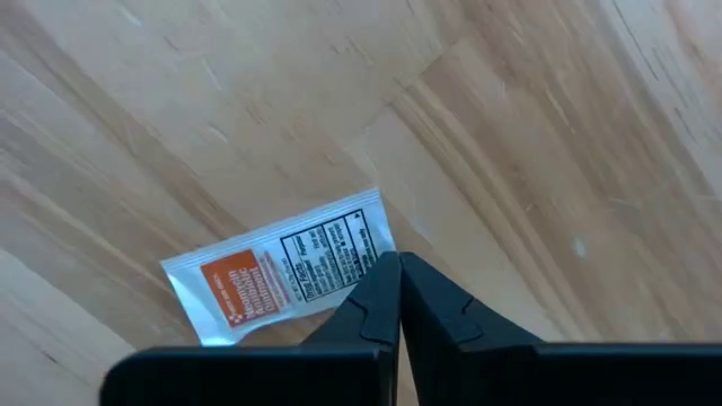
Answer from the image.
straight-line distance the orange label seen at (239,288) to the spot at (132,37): 6.9 centimeters
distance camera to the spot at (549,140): 9.8 centimeters
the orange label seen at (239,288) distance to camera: 10.3 centimeters
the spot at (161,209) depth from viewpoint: 9.6 centimeters
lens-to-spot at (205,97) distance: 9.0 centimeters
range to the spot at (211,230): 9.8 centimeters
